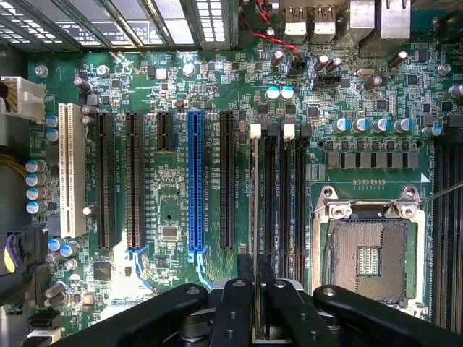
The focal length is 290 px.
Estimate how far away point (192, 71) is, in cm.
19.0
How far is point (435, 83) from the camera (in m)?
0.188
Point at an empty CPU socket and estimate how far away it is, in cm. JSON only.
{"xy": [367, 253], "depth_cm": 19.1}
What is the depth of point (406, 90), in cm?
18.9
